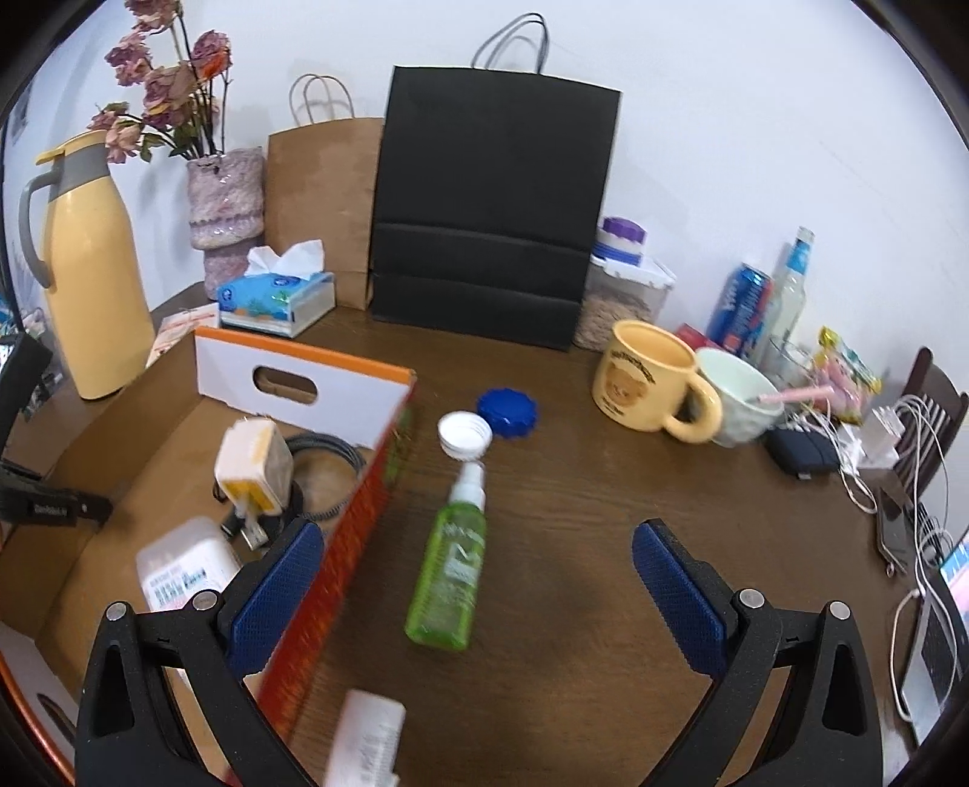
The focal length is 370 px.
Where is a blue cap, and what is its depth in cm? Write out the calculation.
Pixel: (507, 412)
Edge pixels: (476, 405), (537, 421)
Span in the image = √((537 − 476)² + (421 − 405)²) = 63 px
Actual span ≈ 5.4 cm
Distance = focal length × actual span / span in the image = 370 × 5.4 / 63 = 31.7 cm
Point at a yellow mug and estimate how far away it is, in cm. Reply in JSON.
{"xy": [651, 376], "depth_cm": 30.5}
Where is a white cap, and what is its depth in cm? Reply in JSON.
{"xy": [464, 433], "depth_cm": 28.6}
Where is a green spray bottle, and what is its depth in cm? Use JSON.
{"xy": [451, 563], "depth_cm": 18.4}
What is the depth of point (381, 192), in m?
0.357
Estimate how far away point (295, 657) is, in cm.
12.0
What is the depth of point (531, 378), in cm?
38.8
